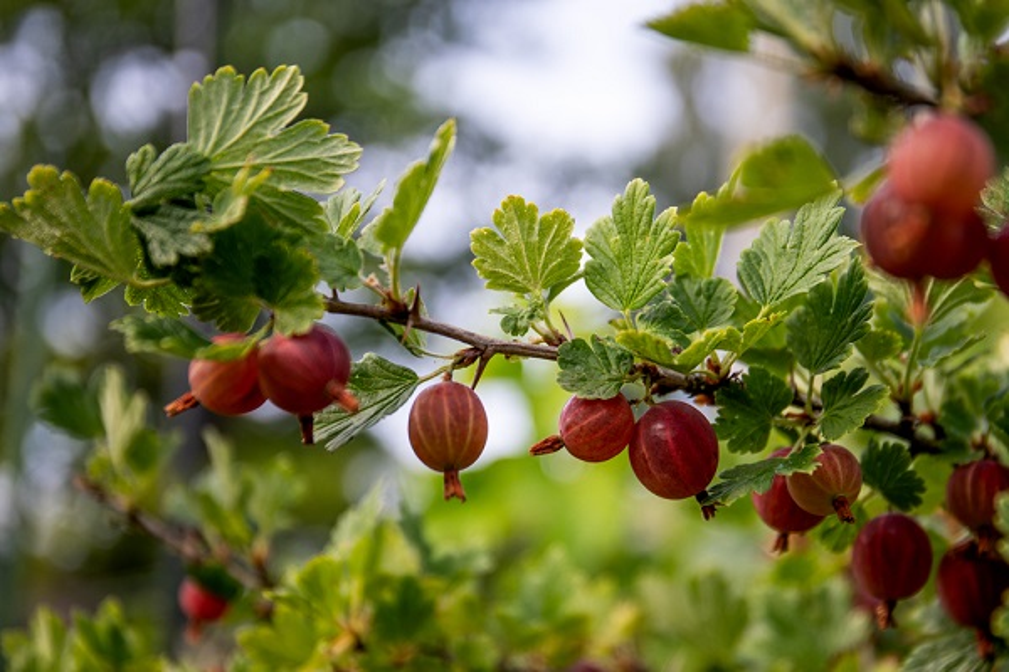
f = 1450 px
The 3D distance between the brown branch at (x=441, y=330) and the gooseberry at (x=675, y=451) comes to 0.052 m.
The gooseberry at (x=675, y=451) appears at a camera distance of 0.284 m.
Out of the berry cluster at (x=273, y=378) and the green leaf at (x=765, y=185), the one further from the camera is the berry cluster.
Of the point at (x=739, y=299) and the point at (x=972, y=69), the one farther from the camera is the point at (x=972, y=69).
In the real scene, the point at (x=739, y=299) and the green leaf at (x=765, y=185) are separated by 0.076 m, point to point.
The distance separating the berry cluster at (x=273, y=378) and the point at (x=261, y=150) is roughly 0.050 m.
